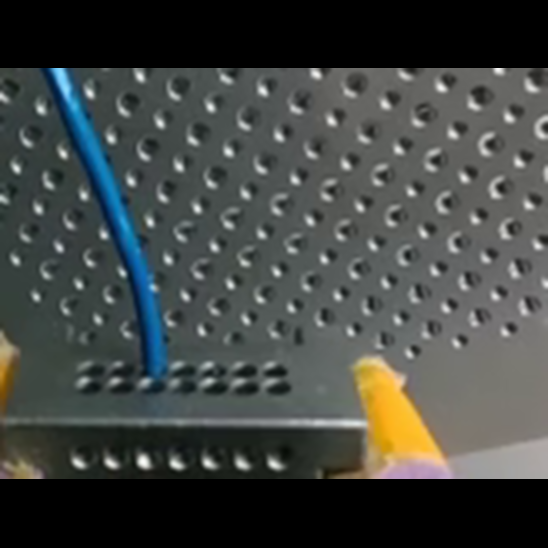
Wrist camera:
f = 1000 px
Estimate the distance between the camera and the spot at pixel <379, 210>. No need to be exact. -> 40 centimetres
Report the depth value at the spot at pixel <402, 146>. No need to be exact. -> 39 centimetres
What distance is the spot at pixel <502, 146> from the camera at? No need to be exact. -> 38 centimetres
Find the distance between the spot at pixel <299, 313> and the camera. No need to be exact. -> 43 centimetres
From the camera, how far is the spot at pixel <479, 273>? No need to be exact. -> 42 centimetres
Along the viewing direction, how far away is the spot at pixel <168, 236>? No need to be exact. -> 40 centimetres
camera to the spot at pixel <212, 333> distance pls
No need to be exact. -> 43 centimetres
